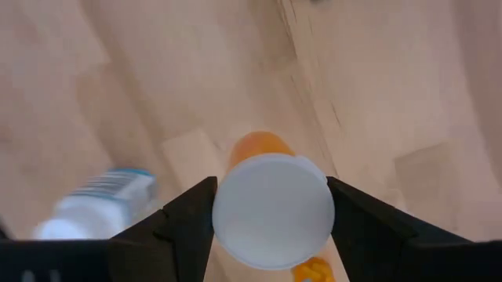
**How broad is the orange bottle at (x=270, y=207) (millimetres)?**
43

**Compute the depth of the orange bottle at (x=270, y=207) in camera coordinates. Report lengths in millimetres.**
88

